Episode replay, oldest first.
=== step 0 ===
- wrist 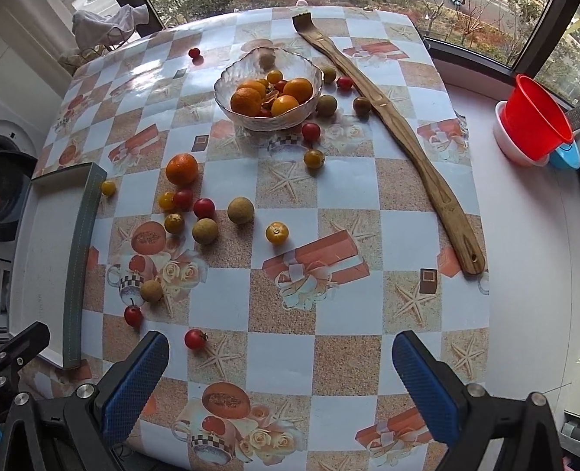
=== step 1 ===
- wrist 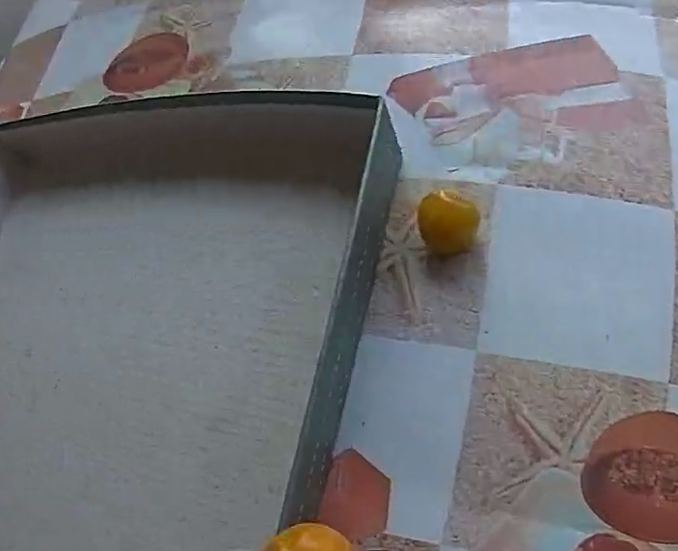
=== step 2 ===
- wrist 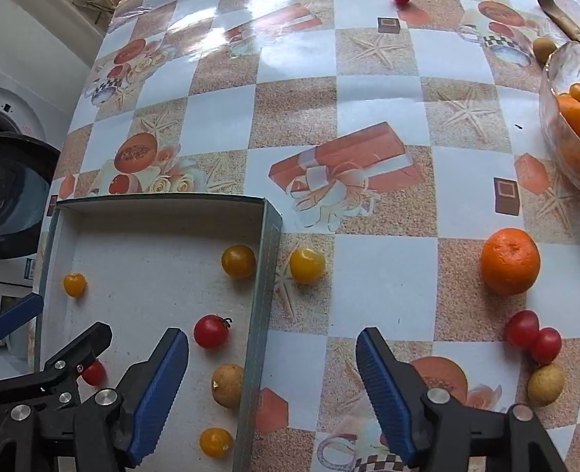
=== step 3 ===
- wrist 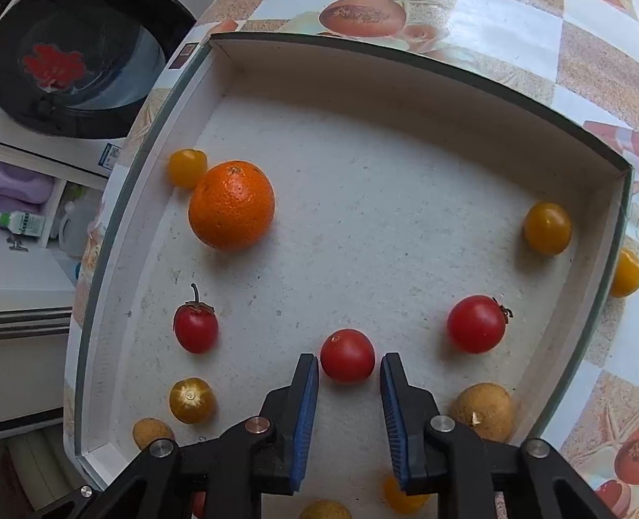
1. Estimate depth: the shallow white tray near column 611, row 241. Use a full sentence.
The range from the camera to the shallow white tray near column 611, row 241 is 7.7 cm.
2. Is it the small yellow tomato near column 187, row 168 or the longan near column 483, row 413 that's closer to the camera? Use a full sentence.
Between the small yellow tomato near column 187, row 168 and the longan near column 483, row 413, the one that comes first in depth is the longan.
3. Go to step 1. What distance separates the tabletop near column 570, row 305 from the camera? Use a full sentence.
Relative to the camera, the tabletop near column 570, row 305 sits at a depth of 18.7 cm.
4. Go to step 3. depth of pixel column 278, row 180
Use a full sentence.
In camera coordinates, pixel column 278, row 180 has a depth of 14.7 cm.
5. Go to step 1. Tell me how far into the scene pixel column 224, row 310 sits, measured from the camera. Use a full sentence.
Pixel column 224, row 310 lies at roughly 21.7 cm from the camera.
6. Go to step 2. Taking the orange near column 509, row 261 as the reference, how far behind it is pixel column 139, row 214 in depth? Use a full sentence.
How much farther pixel column 139, row 214 is than the orange near column 509, row 261 from the camera: 9.4 cm.
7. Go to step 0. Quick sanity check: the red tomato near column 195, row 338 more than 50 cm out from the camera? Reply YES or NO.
NO
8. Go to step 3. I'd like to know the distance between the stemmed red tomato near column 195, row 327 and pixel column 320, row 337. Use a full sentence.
The distance from the stemmed red tomato near column 195, row 327 to pixel column 320, row 337 is 5.6 cm.
